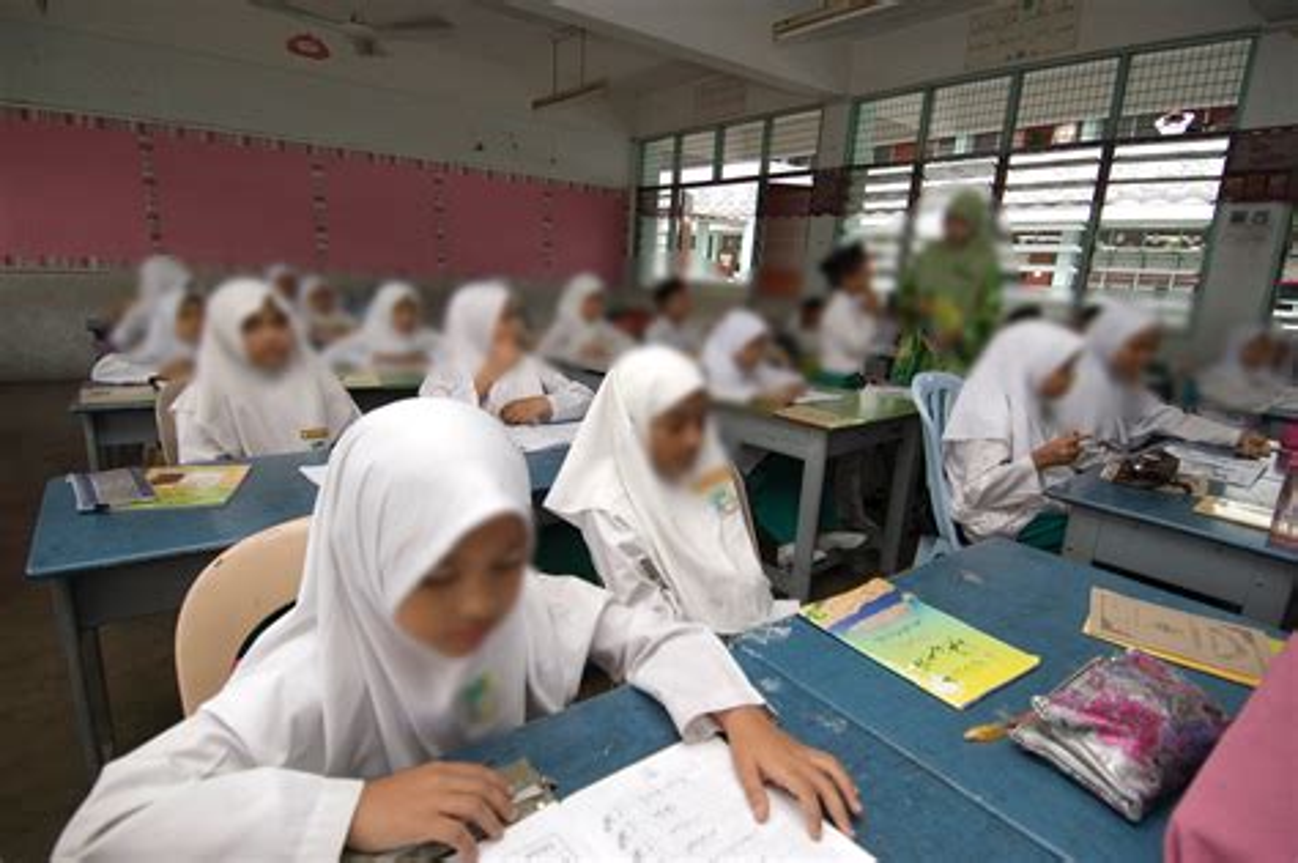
The classroom desk at pixel <160, 563> is at a depth of 1.47 metres.
